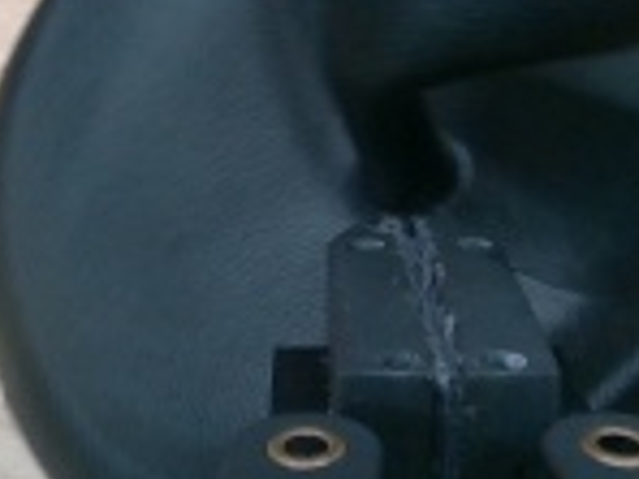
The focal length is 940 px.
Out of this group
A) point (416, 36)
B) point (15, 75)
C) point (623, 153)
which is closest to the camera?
point (416, 36)

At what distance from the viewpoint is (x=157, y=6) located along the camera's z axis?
134mm

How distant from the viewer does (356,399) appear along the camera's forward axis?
0.08m

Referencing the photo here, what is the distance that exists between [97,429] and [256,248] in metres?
0.03

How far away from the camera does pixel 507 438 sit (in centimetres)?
7.8

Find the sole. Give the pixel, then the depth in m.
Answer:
(196,166), 0.120 m

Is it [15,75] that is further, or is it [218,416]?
[15,75]

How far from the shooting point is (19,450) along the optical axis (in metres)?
0.13

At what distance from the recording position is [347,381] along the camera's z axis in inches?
3.10

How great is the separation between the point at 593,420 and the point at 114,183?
0.07 m

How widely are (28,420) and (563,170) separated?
0.07m

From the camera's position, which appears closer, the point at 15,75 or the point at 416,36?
the point at 416,36

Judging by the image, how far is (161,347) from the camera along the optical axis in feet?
0.35

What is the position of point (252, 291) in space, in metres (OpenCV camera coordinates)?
(-0.008, 0.006, 0.109)

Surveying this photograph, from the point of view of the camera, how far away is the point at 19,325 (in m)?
0.11

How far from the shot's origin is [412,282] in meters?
0.09

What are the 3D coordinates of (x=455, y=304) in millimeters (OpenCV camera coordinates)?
(13, 6, 89)

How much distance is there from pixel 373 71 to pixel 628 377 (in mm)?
41
